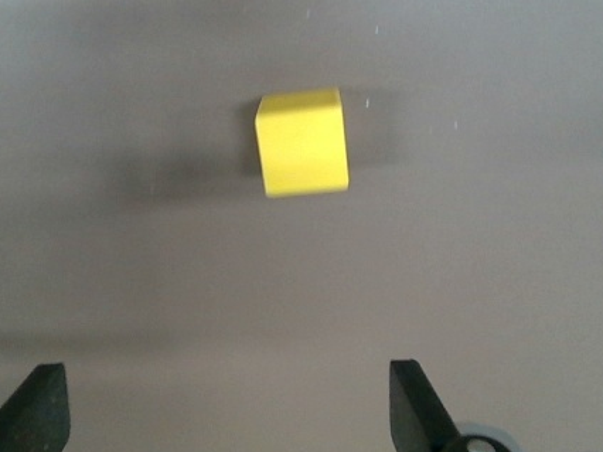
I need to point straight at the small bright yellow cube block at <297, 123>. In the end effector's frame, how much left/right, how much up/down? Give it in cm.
3.1 to the right, 6.9 up

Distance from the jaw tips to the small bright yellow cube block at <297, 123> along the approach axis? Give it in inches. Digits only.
6.5

